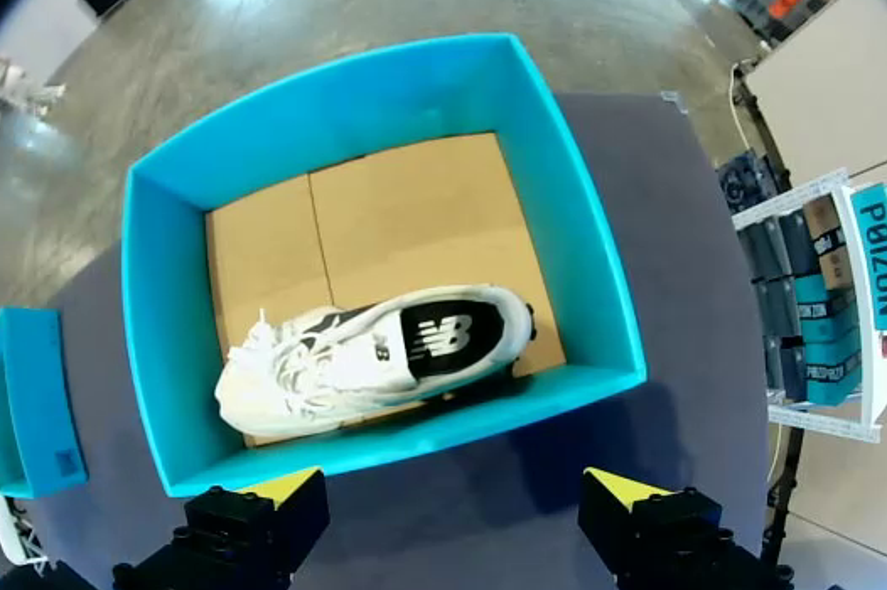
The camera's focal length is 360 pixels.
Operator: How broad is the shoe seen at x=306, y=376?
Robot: 70 mm
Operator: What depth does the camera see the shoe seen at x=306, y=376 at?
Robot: 245 mm
